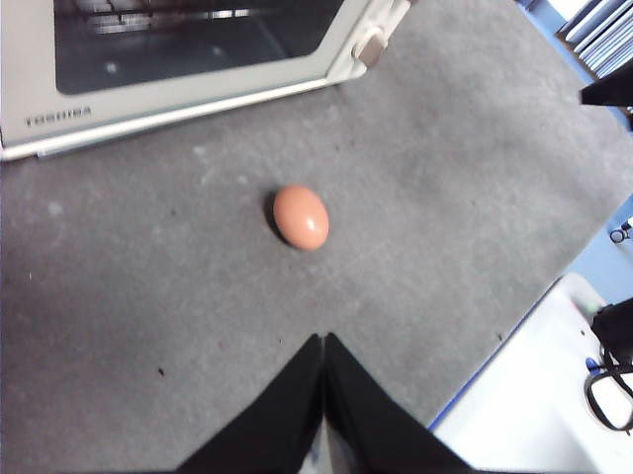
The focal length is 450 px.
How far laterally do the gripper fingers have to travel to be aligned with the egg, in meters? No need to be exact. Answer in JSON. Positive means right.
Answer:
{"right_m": -0.02}
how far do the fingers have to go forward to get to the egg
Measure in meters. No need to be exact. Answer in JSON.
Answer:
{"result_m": 0.25}
